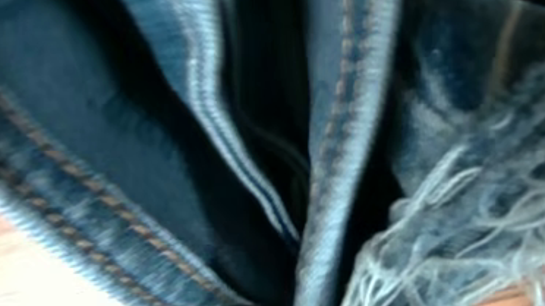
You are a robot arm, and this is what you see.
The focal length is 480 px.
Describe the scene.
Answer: This is a blurry close-up of blue fabric with folds, stitched seams and dark gaps between the layers. Orange-brown stitching runs along some of the edges. On the right, a frayed edge has loose, pale threads hanging from it.
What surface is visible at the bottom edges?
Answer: Small patches of a light, pale-orange to whitish surface show at the bottom corners.
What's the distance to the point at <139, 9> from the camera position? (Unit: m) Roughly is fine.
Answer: 0.24 m
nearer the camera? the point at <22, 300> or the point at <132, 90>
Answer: the point at <132, 90>
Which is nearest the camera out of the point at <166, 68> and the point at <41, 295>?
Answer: the point at <166, 68>
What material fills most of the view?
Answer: Denim fabric
